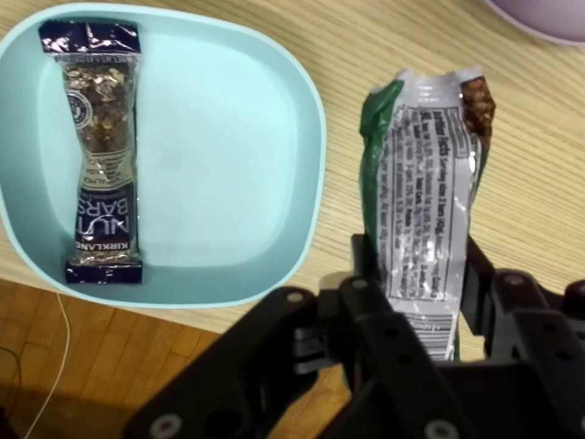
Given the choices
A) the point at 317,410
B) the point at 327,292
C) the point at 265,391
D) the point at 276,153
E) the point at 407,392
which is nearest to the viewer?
the point at 407,392

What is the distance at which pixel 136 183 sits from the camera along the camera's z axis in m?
0.298

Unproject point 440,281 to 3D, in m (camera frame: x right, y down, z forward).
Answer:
(0.047, 0.020, 0.139)

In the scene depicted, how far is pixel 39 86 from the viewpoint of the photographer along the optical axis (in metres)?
0.271

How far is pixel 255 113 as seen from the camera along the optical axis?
287 mm

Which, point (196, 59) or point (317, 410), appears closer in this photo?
point (196, 59)

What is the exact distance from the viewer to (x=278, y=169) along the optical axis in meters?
0.306

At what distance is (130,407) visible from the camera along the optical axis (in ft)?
4.643

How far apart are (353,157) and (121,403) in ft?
4.494

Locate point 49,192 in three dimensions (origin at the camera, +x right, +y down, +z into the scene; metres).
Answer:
(-0.154, -0.017, 0.299)

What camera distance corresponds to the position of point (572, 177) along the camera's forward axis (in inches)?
12.87

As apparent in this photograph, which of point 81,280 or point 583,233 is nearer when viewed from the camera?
point 81,280

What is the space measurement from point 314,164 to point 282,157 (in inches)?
1.15

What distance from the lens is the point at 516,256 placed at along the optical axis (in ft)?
1.169

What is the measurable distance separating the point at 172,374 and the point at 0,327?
464 mm

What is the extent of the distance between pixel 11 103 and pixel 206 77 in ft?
0.346

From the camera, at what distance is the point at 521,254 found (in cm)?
35.6
